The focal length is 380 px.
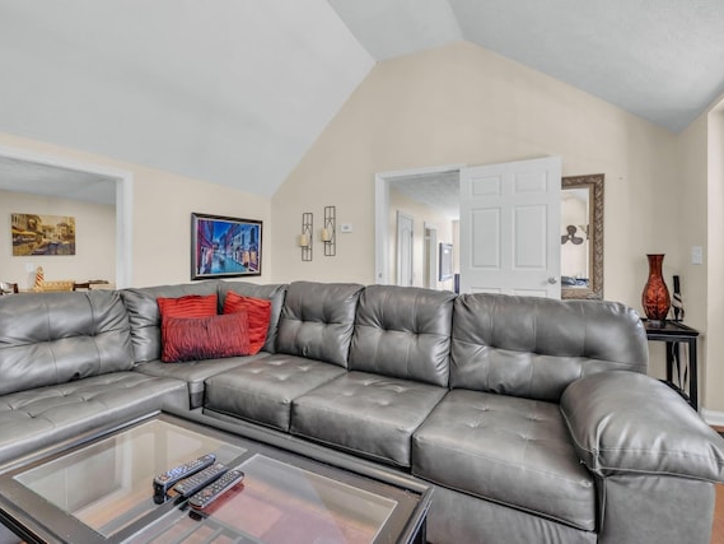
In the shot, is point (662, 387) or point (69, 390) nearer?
point (662, 387)

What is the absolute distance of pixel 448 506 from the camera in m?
1.37

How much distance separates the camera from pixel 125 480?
48.3 inches

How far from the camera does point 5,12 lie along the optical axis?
2230 millimetres

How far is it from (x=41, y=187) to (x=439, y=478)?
647 centimetres

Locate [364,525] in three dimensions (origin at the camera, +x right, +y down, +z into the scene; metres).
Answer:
(0.01, 0.68, 1.01)

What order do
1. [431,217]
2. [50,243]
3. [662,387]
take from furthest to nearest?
[431,217] > [50,243] > [662,387]

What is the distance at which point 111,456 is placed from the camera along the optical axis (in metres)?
1.35

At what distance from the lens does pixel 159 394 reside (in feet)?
6.27

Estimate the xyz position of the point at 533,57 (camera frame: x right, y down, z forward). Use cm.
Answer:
(149, -185, 325)

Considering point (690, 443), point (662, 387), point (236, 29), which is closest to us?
point (690, 443)

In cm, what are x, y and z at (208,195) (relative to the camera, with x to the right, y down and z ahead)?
(-177, -88, 432)

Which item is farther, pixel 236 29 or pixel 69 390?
pixel 236 29

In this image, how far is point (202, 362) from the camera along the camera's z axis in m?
2.35

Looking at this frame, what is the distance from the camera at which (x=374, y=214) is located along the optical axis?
430cm

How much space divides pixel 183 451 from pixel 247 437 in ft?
0.82

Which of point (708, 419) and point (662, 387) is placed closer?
point (662, 387)

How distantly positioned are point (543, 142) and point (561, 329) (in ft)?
7.54

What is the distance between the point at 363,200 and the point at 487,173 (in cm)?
144

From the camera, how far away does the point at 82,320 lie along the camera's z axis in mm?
2152

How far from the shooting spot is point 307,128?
448cm

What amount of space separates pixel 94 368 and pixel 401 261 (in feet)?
14.2

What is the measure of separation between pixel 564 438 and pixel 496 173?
2702 millimetres
